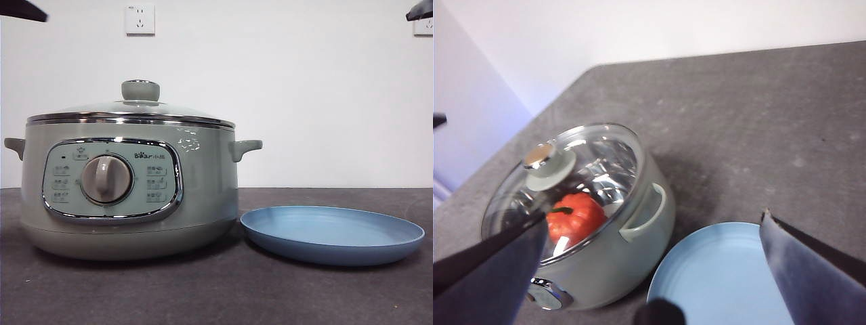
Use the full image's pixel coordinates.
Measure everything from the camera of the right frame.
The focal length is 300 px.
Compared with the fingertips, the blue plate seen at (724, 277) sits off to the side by 85 millimetres to the right.
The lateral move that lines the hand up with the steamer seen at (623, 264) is 36 millimetres to the left.
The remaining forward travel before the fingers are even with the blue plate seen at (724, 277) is 180 millimetres.
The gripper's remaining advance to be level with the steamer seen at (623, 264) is 172 millimetres.
